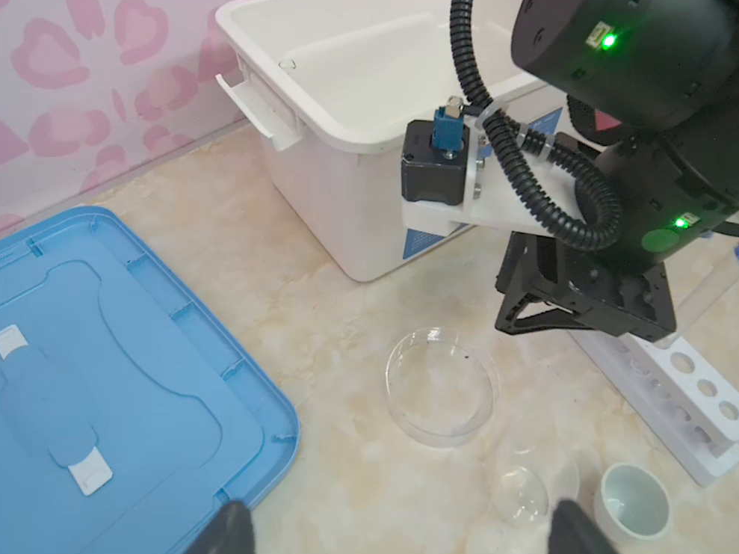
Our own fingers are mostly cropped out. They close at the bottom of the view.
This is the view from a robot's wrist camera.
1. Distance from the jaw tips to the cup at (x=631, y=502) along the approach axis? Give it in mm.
166 millimeters
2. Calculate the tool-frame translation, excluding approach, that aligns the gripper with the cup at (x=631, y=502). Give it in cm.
16.3 centimeters to the right, 21.2 centimeters down
